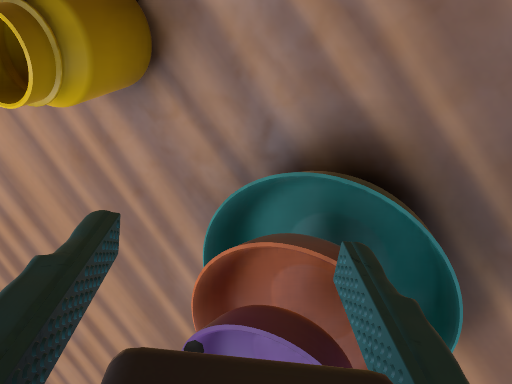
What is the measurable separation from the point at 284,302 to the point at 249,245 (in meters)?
0.067

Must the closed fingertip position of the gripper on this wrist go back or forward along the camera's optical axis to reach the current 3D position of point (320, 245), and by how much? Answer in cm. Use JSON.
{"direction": "forward", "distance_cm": 3.5}

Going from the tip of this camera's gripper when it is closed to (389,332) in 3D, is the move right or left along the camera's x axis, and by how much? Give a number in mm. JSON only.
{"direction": "right", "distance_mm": 44}

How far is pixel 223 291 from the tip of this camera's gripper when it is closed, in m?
0.094

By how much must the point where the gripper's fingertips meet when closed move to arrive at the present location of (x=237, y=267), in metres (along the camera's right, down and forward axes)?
(-0.001, 0.021, 0.080)

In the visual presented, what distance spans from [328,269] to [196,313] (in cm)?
7.5

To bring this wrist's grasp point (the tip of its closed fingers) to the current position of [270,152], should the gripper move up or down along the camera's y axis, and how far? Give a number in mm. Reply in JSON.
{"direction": "up", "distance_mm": 45}

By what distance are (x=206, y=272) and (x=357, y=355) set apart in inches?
3.78

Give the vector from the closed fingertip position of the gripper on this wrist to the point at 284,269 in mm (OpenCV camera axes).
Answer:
(25, 22, 79)

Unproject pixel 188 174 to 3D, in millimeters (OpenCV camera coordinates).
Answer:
(-47, -12, 316)

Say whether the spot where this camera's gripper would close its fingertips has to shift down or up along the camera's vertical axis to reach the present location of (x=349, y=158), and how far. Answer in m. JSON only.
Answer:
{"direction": "up", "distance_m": 0.040}

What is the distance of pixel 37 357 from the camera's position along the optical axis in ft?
0.316

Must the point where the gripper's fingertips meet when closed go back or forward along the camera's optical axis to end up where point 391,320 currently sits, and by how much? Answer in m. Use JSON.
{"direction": "back", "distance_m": 0.047}

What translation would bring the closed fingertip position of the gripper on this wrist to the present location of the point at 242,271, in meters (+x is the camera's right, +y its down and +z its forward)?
(0.002, 0.024, 0.084)

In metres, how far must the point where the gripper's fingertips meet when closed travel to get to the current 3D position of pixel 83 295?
0.058

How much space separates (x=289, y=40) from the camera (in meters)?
0.246

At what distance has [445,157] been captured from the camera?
0.238m

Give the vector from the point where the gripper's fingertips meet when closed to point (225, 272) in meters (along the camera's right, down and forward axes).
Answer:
(-0.007, 0.023, 0.077)

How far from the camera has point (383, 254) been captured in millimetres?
270

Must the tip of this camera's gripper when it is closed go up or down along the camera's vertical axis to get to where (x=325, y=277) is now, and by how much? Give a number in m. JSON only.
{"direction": "down", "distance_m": 0.025}
